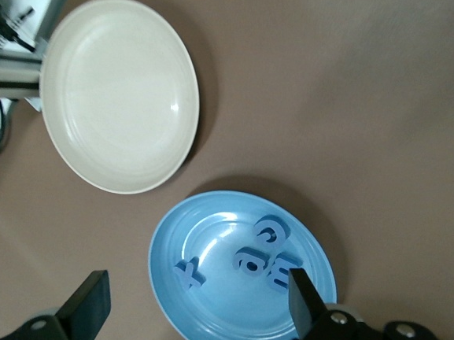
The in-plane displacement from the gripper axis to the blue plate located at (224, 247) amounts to 2 cm to the right and 5 cm down.
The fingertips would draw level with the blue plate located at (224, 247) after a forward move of 16 cm.
